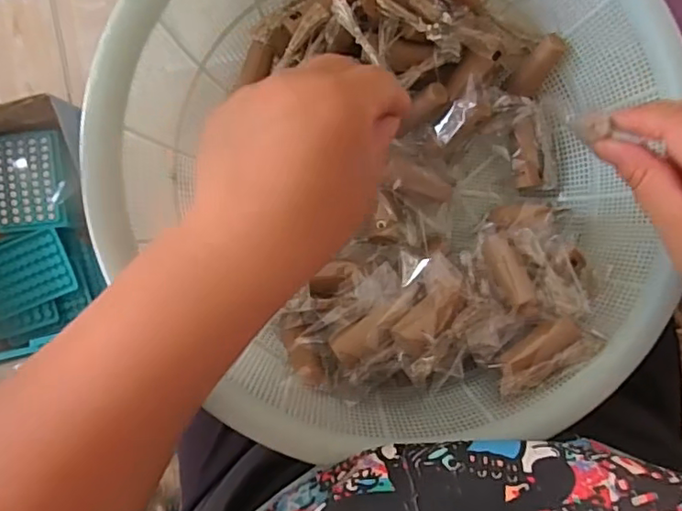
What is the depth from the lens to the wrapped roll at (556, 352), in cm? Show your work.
Edge pixels: (499, 390), (598, 335)
Physical span parallel to the image plane ≈ 6.7 cm
Apparent span = sqrt((598 - 499)^2 + (390 - 335)^2) = 113 px
Focal length ≈ 570 px
Distance = focal length * physical span / apparent span = 570 * 6.7 / 113 = 33.8 cm
